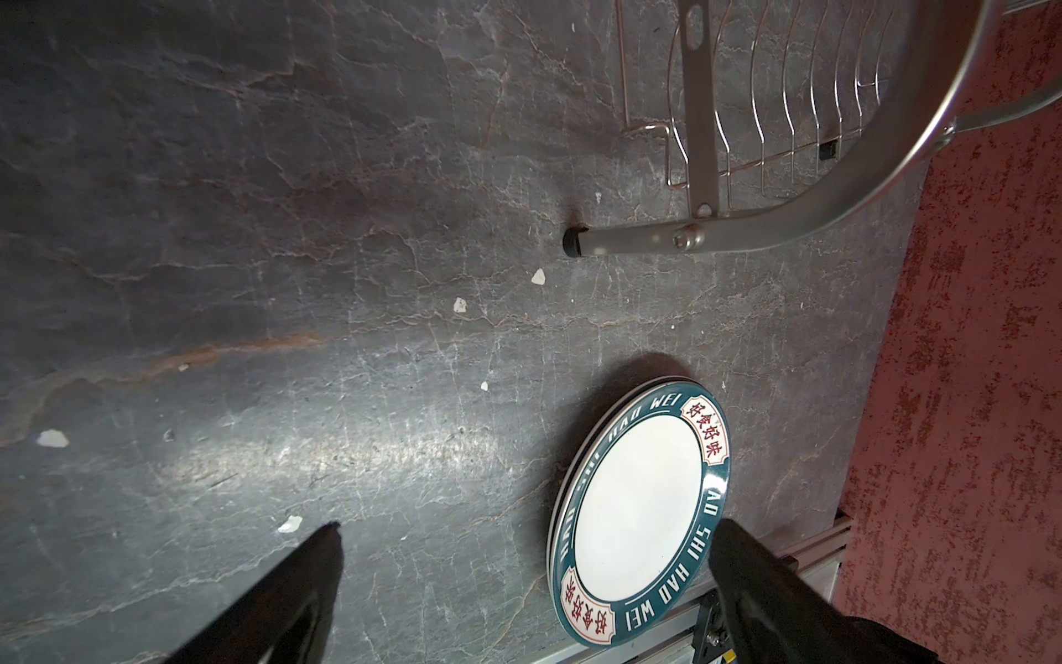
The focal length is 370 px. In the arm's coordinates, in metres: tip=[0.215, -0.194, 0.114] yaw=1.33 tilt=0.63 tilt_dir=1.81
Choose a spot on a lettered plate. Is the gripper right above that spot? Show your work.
Lettered plate: pixel (638, 511)
Where the gripper would land: (411, 404)
Offset right in the picture ≈ 0.161 m
Offset up in the picture ≈ -0.113 m
Picture right, in the arm's axes = (cos(yaw), sin(yaw)) = (cos(1.33), sin(1.33)) = (0.238, 0.971)
Picture up, in the arm's axes = (-sin(yaw), cos(yaw)) = (-0.971, 0.238)
Move = offset right × picture right + offset up × picture up = 0.161 × (0.238, 0.971) + (-0.113) × (-0.971, 0.238) = (0.148, 0.129) m
Goal = tip + move = (0.215, -0.194) + (0.148, 0.129) = (0.363, -0.065) m
Distance to move = √(0.148² + 0.129²) = 0.196 m
Lined up (within 0.02 m)? 0.196 ≥ 0.02, so no
